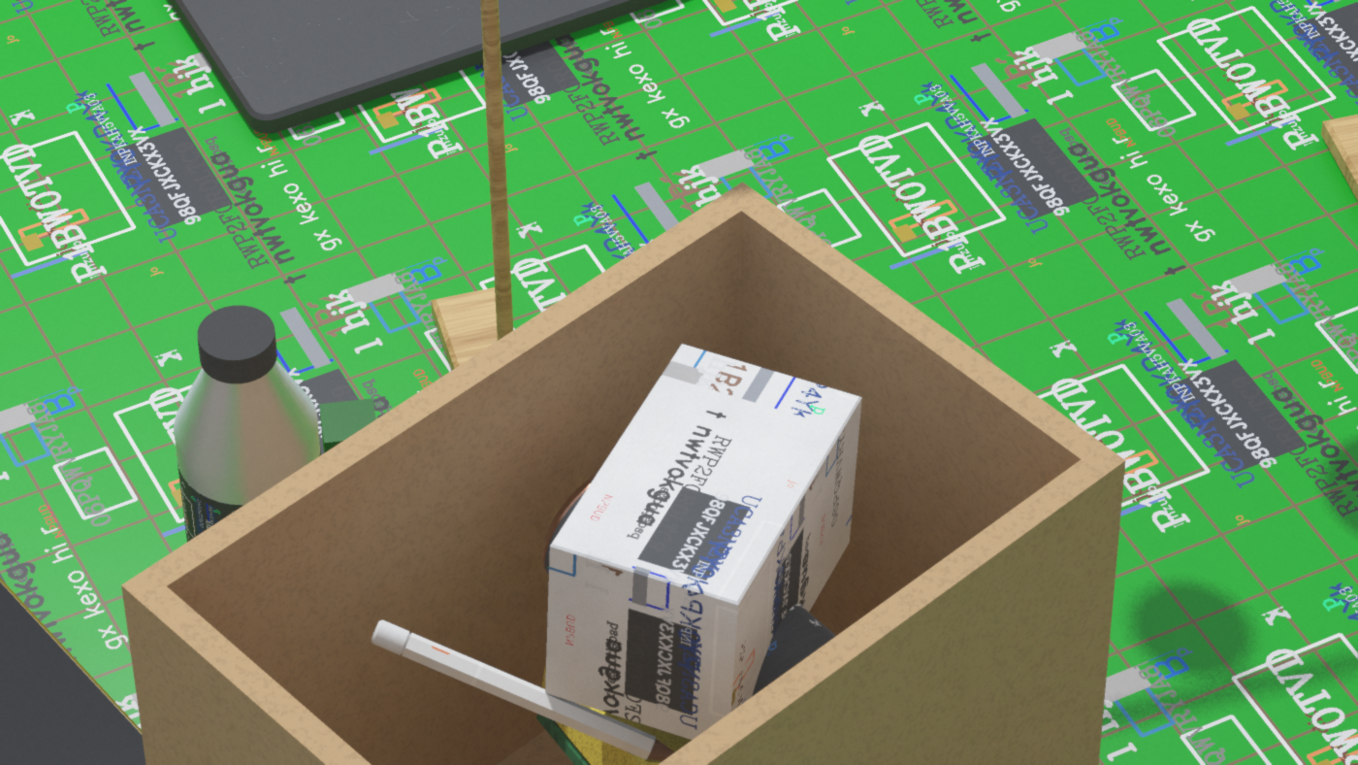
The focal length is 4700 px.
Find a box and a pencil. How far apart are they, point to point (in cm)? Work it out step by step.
Box: at (699, 542), depth ≈ 165.7 cm
Pencil: at (519, 691), depth ≈ 169.8 cm
Offset in the image plane ≈ 8.5 cm
Depth offset = 169.8 - 165.7 = 4.1 cm
Straight-line distance = sqrt(offset in the image plane^2 + depth offset^2) = sqrt(8.5^2 + 4.1^2) = 9.4 cm
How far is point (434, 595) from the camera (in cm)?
177.4
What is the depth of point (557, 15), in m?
2.173
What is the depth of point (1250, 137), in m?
2.129
